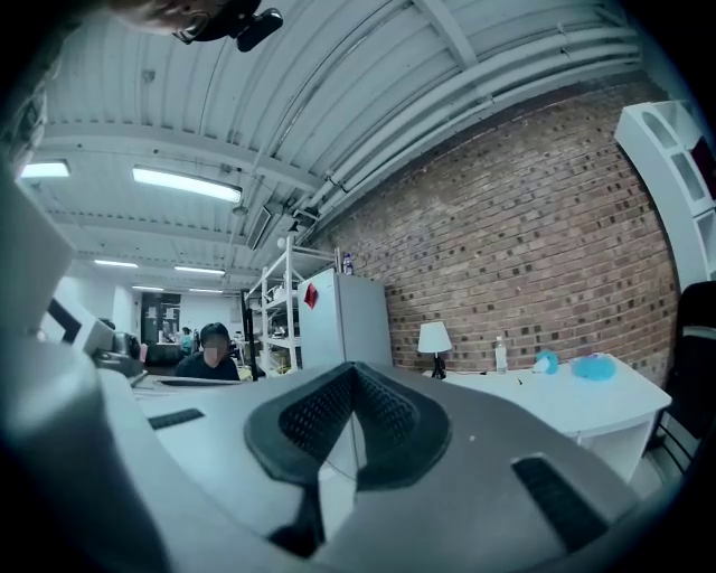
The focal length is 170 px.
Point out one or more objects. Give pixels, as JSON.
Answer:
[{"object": "desk", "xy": [558, 400]}]

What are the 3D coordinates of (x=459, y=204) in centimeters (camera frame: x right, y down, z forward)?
(74.5, -55.6, 104.2)

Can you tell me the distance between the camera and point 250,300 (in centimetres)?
273.5

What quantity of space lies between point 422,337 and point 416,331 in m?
0.23

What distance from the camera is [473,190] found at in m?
0.96

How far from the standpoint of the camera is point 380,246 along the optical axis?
61.39 inches

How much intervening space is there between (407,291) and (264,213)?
2025 mm

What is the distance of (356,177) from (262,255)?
312.4cm

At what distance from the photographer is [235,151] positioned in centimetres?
116.8

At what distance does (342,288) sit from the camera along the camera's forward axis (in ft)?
3.59

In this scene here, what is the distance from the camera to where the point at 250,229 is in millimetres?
2726

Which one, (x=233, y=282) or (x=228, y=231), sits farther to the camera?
(x=233, y=282)

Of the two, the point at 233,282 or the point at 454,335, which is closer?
the point at 454,335

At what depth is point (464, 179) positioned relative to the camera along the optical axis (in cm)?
100.5

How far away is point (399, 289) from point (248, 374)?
1647 millimetres

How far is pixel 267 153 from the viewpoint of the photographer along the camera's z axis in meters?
1.42

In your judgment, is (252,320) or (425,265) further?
(252,320)

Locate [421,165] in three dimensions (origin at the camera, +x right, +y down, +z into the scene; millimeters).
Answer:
(586, -1037, 1276)
